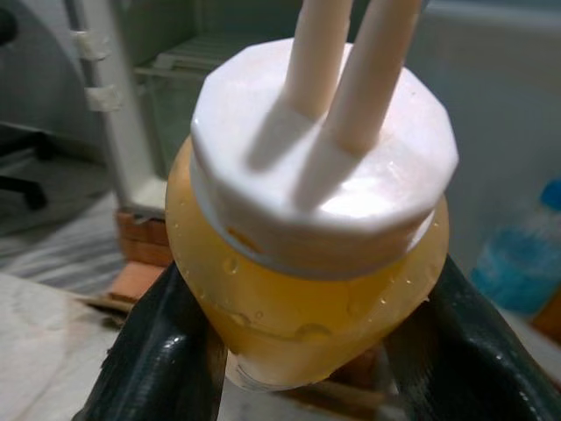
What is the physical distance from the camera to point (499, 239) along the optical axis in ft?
0.96

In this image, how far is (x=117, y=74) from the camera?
54.8 cm

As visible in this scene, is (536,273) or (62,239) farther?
(62,239)

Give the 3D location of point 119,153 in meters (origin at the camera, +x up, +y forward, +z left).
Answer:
(0.089, 0.597, 0.270)

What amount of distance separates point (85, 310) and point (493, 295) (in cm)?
76.8

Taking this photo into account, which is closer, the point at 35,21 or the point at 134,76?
the point at 134,76

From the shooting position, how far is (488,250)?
0.979 feet

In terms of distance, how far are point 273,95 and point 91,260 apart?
0.93 meters

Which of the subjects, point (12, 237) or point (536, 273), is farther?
point (12, 237)

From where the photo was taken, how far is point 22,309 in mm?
757

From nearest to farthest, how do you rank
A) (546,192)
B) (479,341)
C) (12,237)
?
1. (479,341)
2. (546,192)
3. (12,237)

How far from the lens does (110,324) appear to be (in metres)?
0.73

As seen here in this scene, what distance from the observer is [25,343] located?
695mm

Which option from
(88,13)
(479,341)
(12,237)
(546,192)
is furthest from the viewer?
(12,237)

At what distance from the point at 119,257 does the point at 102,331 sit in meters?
0.20

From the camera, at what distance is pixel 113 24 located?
0.52 m

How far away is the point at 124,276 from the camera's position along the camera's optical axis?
2.466 ft

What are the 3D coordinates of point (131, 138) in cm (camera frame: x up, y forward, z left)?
(11.9, 61.3, 25.8)

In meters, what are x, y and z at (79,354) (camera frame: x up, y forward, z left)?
(-0.282, 0.677, 0.384)

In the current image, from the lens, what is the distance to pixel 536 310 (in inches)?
11.17

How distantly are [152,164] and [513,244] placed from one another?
60.2 cm

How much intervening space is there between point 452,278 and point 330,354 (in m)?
0.03

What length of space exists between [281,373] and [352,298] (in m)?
0.03
